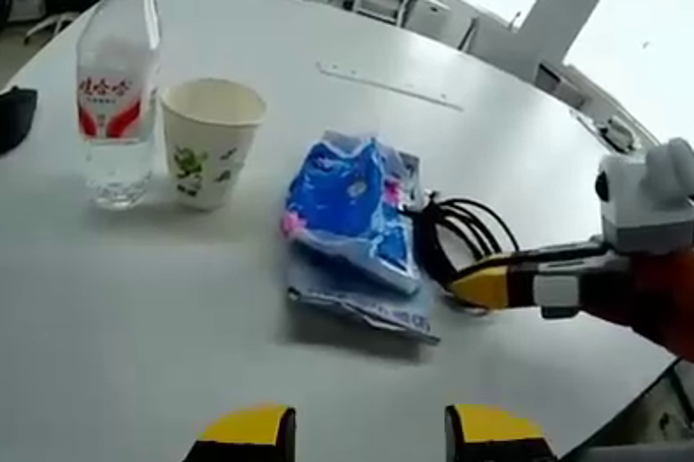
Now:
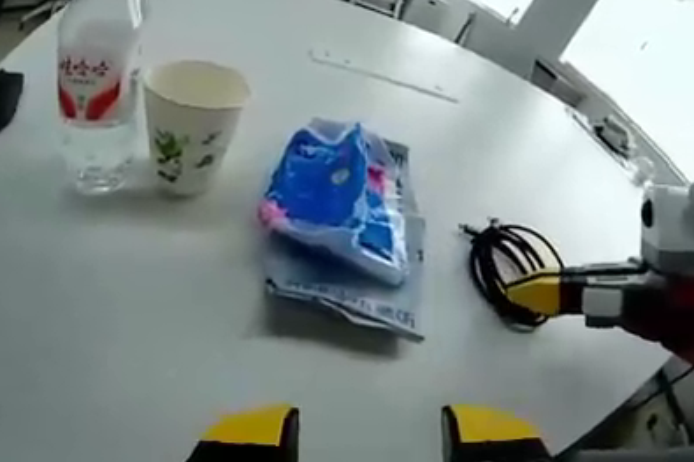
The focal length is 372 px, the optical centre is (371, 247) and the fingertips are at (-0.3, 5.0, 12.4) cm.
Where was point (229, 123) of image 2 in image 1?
[246, 139]
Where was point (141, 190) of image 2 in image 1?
[160, 204]
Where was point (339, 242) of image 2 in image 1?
[357, 252]
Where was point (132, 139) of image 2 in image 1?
[151, 156]
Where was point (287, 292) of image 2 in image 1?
[310, 299]
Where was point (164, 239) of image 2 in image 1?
[184, 251]
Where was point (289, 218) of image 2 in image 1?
[309, 229]
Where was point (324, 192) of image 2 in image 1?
[342, 204]
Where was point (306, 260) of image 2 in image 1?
[325, 269]
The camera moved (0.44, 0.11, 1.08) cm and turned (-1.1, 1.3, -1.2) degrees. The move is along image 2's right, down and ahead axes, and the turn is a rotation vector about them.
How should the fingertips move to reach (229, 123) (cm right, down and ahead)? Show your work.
In image 1: (246, 139)
Lens distortion: too large to triangulate
Estimated depth: about 21.4 cm
Right of the camera: about -9.0 cm
Down from the camera: about -7.8 cm
From the fingertips = (right, down, depth) - fingertips = (-9.0, -7.8, 21.4) - (-0.3, 5.0, 12.4) = (-8.7, -12.8, 9.0) cm
Is that point where the fingertips would close? no
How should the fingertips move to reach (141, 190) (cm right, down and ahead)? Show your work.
In image 1: (160, 204)
Lens distortion: too large to triangulate
Estimated depth: about 22.8 cm
Right of the camera: about -16.5 cm
Down from the camera: about -4.0 cm
From the fingertips = (right, down, depth) - fingertips = (-16.5, -4.0, 22.8) - (-0.3, 5.0, 12.4) = (-16.2, -9.0, 10.4) cm
Is that point where the fingertips would close? no
